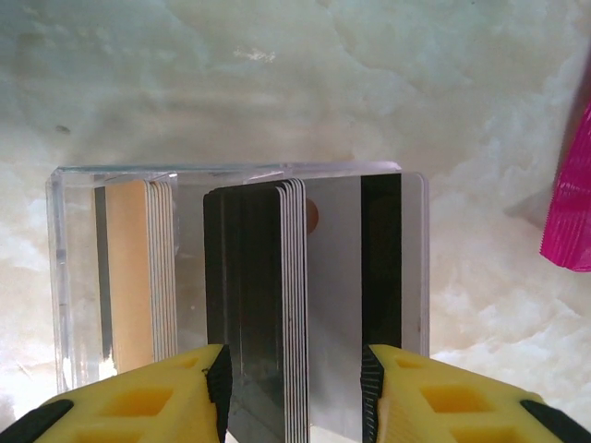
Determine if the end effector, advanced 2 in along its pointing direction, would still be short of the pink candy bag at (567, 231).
Yep.

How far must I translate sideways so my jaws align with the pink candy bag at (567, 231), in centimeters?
right 13.6

